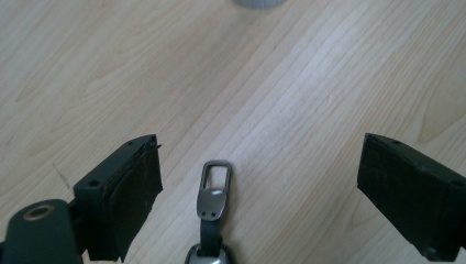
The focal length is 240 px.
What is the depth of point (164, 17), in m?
0.212
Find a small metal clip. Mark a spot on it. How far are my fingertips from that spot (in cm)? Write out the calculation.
Where the fingertips would meet: at (253, 147), depth ≈ 11.4 cm
Small metal clip: at (212, 196), depth ≈ 16.4 cm
Forward = object depth − fingertip depth = 16.4 − 11.4 = 5.0 cm
Right of the fingertips ≈ -2.4 cm
Down from the fingertips ≈ 3.7 cm
Distance = √(forward² + right² + down²) = √(5.0² + (-2.4)² + 3.7²) = 6.7 cm
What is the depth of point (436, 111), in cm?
15.6
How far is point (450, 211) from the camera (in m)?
0.062
